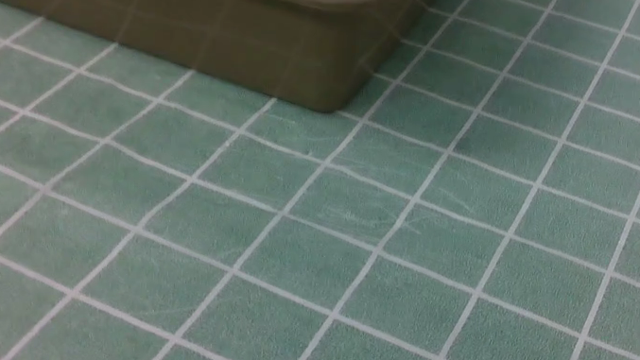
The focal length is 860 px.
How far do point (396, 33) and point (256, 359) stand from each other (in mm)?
221

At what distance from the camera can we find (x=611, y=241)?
38.4cm

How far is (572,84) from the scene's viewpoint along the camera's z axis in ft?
1.555

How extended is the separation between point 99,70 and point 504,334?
258 mm

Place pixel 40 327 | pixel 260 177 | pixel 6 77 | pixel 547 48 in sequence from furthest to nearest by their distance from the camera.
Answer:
pixel 547 48 → pixel 6 77 → pixel 260 177 → pixel 40 327

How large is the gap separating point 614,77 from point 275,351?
0.876 feet

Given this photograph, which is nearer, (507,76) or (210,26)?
(210,26)

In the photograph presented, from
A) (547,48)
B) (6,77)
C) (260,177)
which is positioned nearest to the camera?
(260,177)

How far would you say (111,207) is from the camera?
1.301ft

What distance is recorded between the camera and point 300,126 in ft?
1.449

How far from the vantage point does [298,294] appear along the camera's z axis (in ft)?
1.180

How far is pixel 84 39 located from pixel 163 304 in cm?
19.8

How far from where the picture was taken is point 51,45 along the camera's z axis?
1.599 feet

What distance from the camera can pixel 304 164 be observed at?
0.419 meters

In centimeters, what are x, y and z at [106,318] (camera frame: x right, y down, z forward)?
(-8.3, 5.5, 35.0)

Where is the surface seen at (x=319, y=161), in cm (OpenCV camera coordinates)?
(0.0, -0.9, 42.2)

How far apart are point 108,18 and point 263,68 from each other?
0.090m

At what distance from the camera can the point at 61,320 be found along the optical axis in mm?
350

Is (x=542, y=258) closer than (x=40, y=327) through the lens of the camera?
No

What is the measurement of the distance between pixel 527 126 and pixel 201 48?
0.172m

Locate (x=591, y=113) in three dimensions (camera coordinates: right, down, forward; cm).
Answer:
(14.7, -3.6, 45.5)

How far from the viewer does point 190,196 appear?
0.402 meters

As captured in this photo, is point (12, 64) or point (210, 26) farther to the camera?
point (12, 64)
